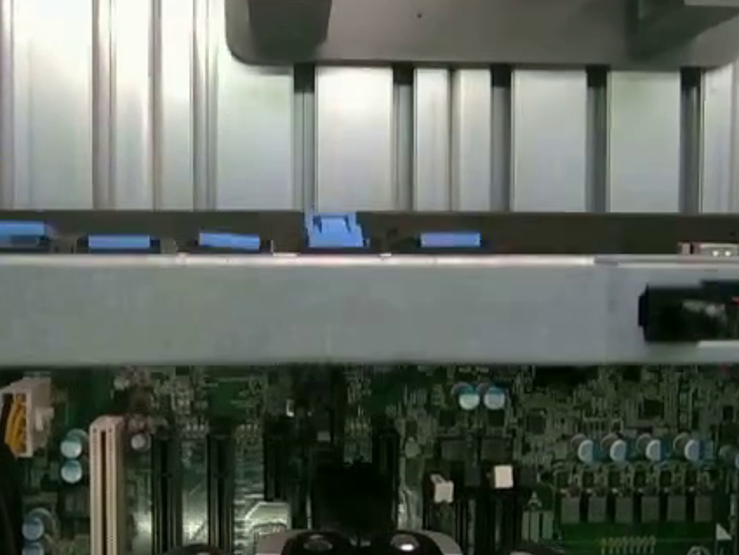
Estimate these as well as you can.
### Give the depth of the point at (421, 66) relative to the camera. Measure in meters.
approx. 0.275 meters

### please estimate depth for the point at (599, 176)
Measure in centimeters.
approx. 28.8 centimeters

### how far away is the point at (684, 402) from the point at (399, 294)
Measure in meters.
approx. 0.209 meters

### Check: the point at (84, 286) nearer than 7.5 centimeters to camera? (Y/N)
N

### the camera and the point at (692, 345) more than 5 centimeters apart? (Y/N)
Y

